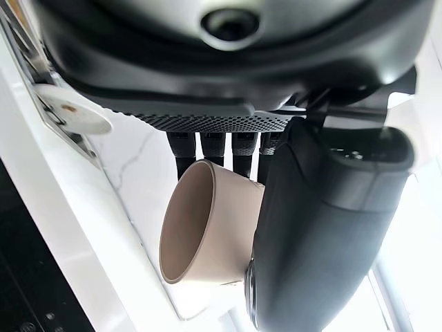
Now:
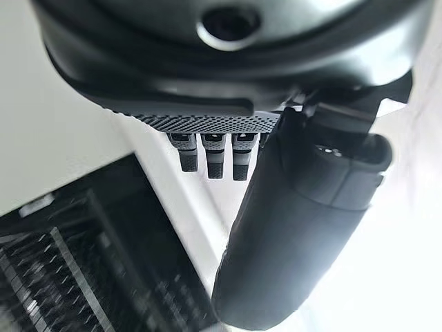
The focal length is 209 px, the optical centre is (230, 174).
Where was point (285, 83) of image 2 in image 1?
on the gripper
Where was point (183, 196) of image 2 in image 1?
[57, 197]
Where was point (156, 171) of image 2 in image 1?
[14, 161]
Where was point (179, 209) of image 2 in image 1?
[50, 214]
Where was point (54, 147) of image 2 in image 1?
out of view
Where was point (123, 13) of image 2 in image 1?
on the gripper
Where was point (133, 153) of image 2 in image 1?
out of view
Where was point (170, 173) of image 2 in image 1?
[38, 165]
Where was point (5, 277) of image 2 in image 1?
out of view
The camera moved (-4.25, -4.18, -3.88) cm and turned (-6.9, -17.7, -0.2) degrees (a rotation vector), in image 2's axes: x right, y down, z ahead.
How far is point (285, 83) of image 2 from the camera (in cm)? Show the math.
Match in image 1: it moves with the camera, so can't triangulate
Depth by eye ≈ 4.9 cm
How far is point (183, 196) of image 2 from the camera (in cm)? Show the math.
Match in image 1: (57, 197)
Lens distortion: small
With the camera's turn undone = (57, 197) rotated by (6.9, 17.7, 0.2) degrees = (146, 169)
Shift in x = 146 - 183 = -37 px
Pixels from centre = 146 - 230 = -84 px
Depth = (focal length × move right - pixels from centre × move ahead) / shift = (209 × (-4.25) - (-84) × (-3.88)) / (-37) = (-888.25 - 325.92) / (-37) = -1214.17 / (-37) = 32.8 cm
